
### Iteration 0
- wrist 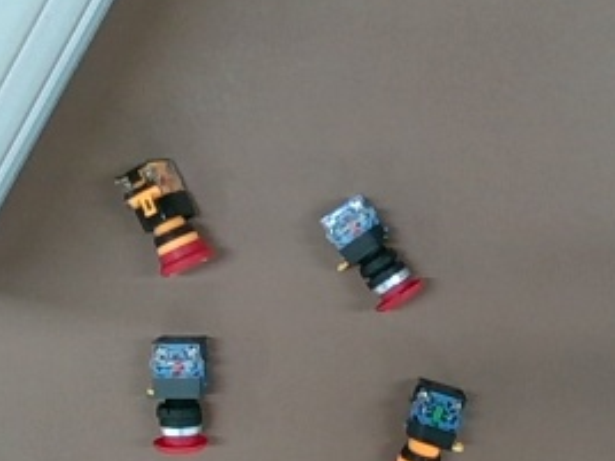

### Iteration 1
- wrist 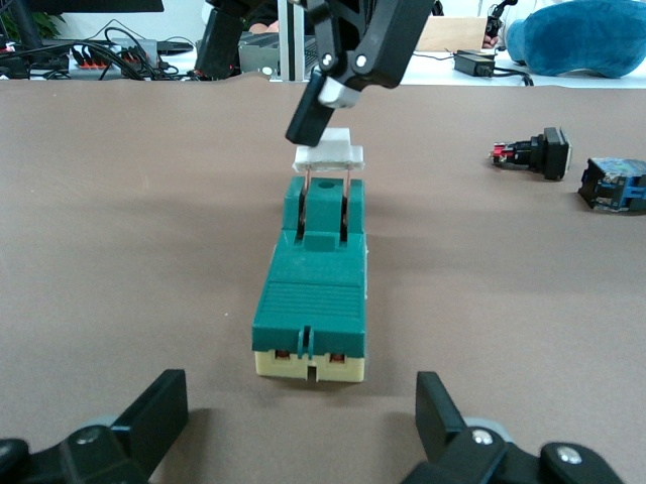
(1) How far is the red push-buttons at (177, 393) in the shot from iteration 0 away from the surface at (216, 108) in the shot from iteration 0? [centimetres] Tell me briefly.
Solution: Estimated: 19.7 cm.
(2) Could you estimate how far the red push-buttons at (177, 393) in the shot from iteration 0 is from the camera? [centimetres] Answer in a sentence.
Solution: That's 61.4 cm.
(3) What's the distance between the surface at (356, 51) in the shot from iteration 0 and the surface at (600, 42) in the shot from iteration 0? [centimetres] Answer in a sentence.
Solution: The distance is about 16.7 cm.
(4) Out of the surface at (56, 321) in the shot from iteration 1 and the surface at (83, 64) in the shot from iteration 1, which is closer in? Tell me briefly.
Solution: Closer: the surface at (56, 321) in the shot from iteration 1
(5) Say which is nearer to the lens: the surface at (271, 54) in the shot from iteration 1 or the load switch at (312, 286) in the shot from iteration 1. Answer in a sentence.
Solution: The closer one is the load switch at (312, 286) in the shot from iteration 1.
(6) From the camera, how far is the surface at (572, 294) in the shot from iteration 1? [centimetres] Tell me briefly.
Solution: About 20.8 cm.
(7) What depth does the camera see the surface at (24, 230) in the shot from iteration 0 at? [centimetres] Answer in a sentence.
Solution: It's roughly 63.7 cm from the lens.
